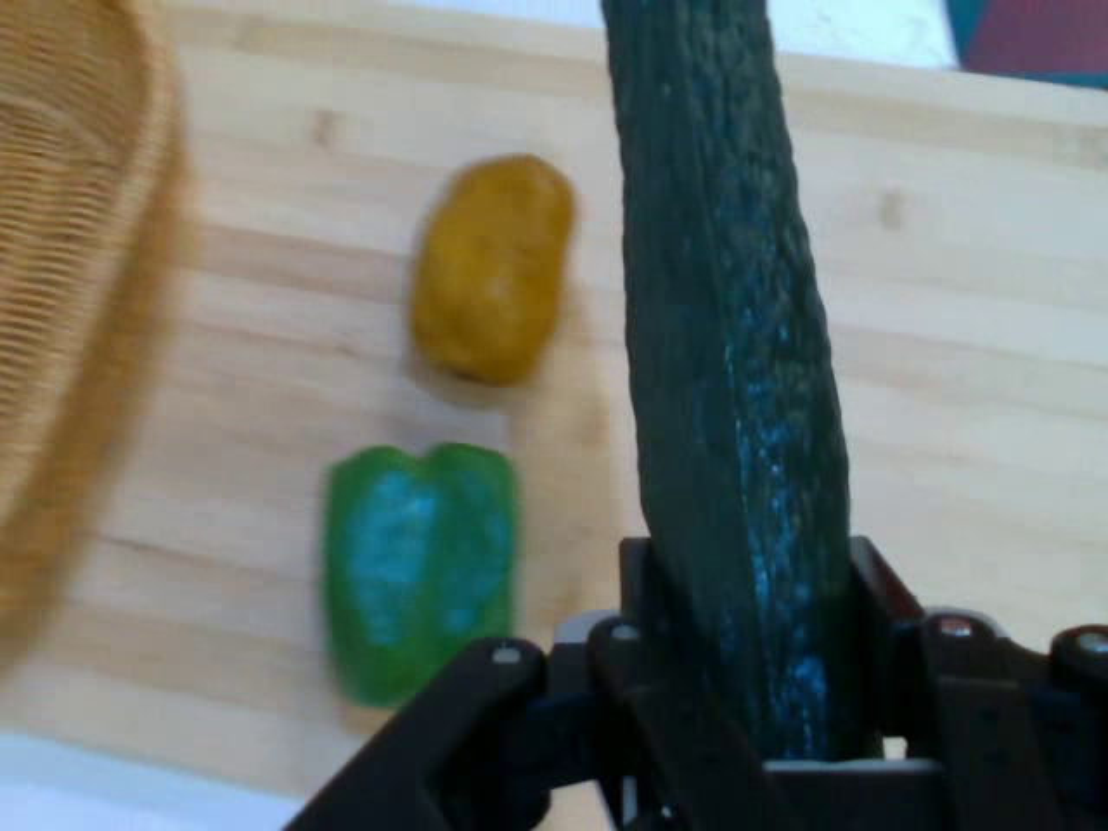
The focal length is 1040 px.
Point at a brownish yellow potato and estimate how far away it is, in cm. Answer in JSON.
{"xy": [490, 265], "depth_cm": 37.3}
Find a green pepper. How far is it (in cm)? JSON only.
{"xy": [419, 561], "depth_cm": 32.0}
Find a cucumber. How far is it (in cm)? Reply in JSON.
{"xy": [736, 366], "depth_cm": 15.7}
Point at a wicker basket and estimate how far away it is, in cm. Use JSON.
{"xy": [71, 262], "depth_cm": 43.7}
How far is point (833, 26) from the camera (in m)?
0.499
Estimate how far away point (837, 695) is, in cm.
14.6
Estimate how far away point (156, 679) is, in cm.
36.4
